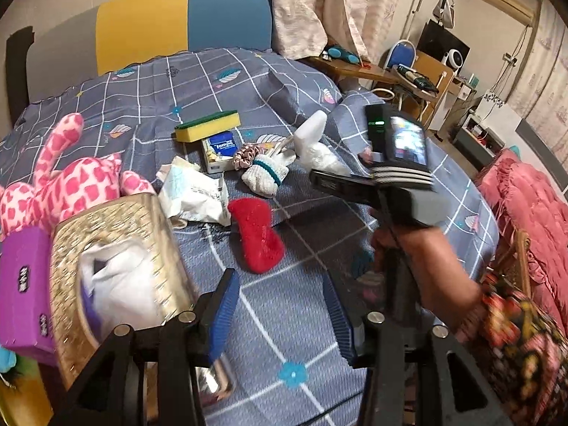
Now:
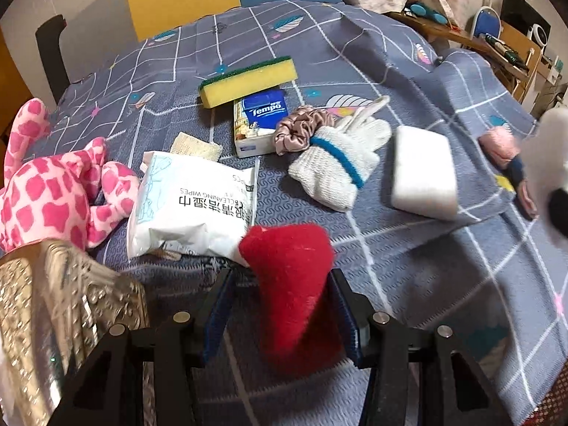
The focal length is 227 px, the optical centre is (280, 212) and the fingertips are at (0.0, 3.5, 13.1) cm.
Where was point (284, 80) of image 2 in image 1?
[233, 126]
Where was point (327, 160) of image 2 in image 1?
[262, 171]
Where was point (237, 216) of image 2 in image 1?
[218, 200]
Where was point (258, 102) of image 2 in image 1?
[219, 140]
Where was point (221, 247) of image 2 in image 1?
[213, 214]
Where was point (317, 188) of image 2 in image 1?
[257, 185]
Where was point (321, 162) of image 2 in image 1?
[259, 172]
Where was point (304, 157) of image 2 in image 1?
[250, 170]
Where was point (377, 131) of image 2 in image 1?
[288, 156]
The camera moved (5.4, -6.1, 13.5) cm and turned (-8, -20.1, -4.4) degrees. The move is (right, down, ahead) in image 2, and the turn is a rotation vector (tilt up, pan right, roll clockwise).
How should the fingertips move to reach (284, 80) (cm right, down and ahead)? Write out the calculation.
Same point in image 1: (233, 126)
Lens distortion: too large to triangulate
Depth by eye ≈ 21.1 cm
Right of the camera ≈ 0.5 cm
Down from the camera ≈ -14.0 cm
Offset = (right, down, depth) - fingertips = (0.5, -14.0, 21.1) - (0.0, 3.5, 13.1) = (0.5, -17.5, 8.0) cm
If I closed now, would that point be between the fingertips? no
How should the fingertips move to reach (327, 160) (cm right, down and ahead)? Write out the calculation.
Same point in image 1: (262, 171)
Lens distortion: small
With the camera's turn undone = (262, 171) rotated by (8, 20.1, 4.4) degrees = (349, 136)
Shift in y = 136 - 160 = -24 px
Pixels from centre = 136 - 212 = -76 px
Depth = (focal length · move down - pixels from centre · move ahead) / shift = (227 · (-6.1) - (-76) · 13.5) / (-24) = (-1384.7 - (-1026)) / (-24) = -358.7 / (-24) = 14.9 cm
Right of the camera ≈ 3.2 cm
Down from the camera ≈ -3.6 cm
Offset = (right, down, depth) - fingertips = (3.2, -3.6, 14.9) - (0.0, 3.5, 13.1) = (3.2, -7.1, 1.8) cm
If I closed now, would that point be between the fingertips? no
